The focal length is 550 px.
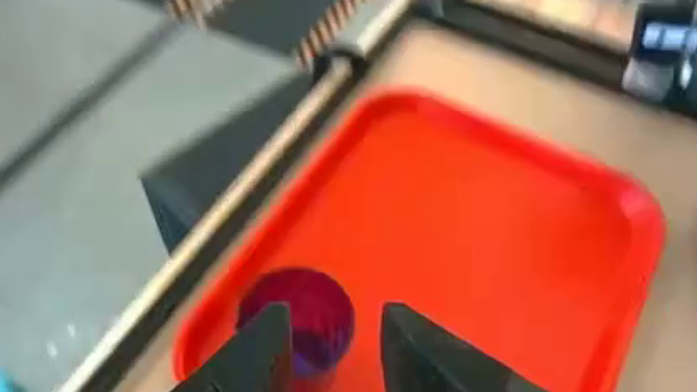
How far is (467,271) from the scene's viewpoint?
59.9cm

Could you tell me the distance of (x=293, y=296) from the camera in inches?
18.02

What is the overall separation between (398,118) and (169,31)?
1894 millimetres

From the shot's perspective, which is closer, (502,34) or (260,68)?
(502,34)

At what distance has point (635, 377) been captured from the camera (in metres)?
0.538

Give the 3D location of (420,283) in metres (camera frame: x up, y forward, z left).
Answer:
(-0.093, 0.586, -0.074)

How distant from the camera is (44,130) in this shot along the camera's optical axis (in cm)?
192.4

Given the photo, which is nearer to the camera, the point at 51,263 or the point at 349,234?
the point at 349,234

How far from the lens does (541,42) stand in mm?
842

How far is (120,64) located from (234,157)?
1316mm

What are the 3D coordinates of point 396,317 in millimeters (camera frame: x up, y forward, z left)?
(-22, 99, -8)

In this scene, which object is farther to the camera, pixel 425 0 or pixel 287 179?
pixel 425 0

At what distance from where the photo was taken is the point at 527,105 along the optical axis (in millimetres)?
769

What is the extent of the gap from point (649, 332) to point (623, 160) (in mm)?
233

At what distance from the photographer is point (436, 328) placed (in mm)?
93

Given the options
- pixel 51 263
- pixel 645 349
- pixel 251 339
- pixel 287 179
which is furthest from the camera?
pixel 51 263

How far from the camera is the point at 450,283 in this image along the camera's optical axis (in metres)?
0.588

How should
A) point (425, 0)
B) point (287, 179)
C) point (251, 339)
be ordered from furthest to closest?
point (425, 0), point (287, 179), point (251, 339)

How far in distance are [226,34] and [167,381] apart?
2037 millimetres

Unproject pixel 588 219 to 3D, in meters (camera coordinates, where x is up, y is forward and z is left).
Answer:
(-0.028, 0.653, -0.270)

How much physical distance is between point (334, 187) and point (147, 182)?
60.3cm

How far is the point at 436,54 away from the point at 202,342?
539mm

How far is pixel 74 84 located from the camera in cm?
208.2
